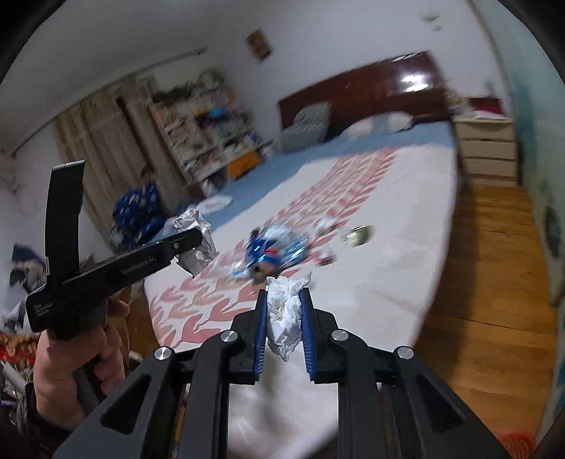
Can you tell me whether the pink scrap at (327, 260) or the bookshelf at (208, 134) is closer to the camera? the pink scrap
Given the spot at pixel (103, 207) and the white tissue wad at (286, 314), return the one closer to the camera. the white tissue wad at (286, 314)
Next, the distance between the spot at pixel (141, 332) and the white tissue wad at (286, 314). 1.9 m
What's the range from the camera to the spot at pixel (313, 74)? 1.7 m
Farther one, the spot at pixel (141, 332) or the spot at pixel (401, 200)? the spot at pixel (141, 332)
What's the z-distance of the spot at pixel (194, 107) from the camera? 2.0 m
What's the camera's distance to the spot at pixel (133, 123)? 1.7 m
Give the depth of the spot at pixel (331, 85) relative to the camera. 1.6 m
